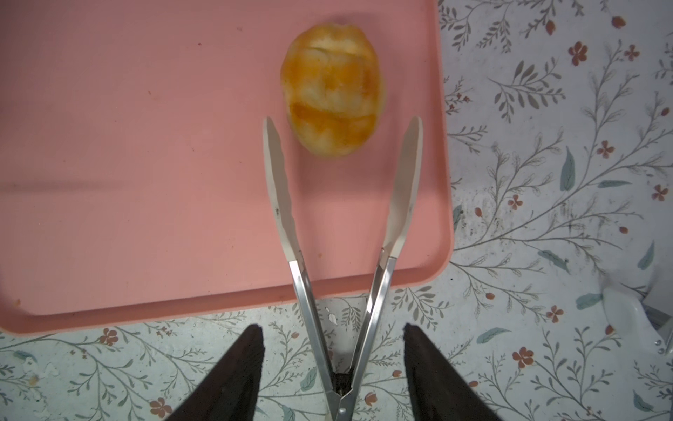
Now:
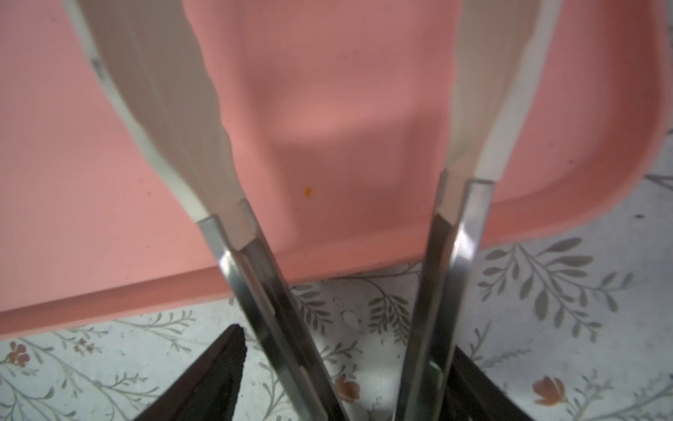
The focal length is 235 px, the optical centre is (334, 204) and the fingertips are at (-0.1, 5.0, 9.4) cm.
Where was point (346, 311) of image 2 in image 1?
[330, 314]
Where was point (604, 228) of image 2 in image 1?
[440, 283]
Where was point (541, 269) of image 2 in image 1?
[416, 298]
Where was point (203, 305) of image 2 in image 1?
[252, 309]
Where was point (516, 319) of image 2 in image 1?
[405, 320]
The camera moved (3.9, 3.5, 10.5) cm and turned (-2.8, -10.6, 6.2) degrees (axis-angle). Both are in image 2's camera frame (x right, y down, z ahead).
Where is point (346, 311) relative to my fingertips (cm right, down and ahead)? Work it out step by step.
Match in image 1: (330, 314)
Lens distortion: small
Corrected for the turn = (330, 314) rotated by (2.8, 10.6, -6.2) degrees = (385, 300)
Disparity in x = 385 − 346 = 39 px
Pixels from centre = 385 − 334 = 51 px
Depth = (focal length × move right − pixels from centre × move ahead) / disparity = (235 × 3.9 − 51 × 10.5) / 39 = (916.5 − 535.5) / 39 = 381 / 39 = 9.8 cm
Right of the camera ≈ 0.5 cm
Down from the camera ≈ 4.2 cm
From the fingertips = (right, down, depth) − fingertips = (0.5, 4.2, 9.8) − (-0.1, 5.0, 9.4) = (0.6, -0.8, 0.4) cm
Is that point where the fingertips would close? maybe
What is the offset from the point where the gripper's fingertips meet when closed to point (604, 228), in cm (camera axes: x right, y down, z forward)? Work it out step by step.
Match in image 1: (440, 283)
Lens distortion: small
Corrected for the turn = (440, 283) rotated by (2.8, 10.6, -6.2) degrees = (504, 263)
Disparity in x = 504 − 604 = -100 px
Pixels from centre = 504 − 334 = 170 px
Depth = (focal length × move right − pixels from centre × move ahead) / disparity = (235 × 3.9 − 170 × 10.5) / (-100) = (916.5 − 1785) / (-100) = -868.5 / (-100) = 8.7 cm
Right of the camera = (x − centre x) × depth / focal length = (604 − 334) × 8.7 / 235 = 10.0 cm
Down from the camera = (y − centre y) × depth / focal length = (228 − 204) × 8.7 / 235 = 0.9 cm
From the fingertips = (right, down, depth) − fingertips = (10.0, 0.9, 8.7) − (-0.1, 5.0, 9.4) = (10.1, -4.1, -0.7) cm
Is that point where the fingertips would close? no
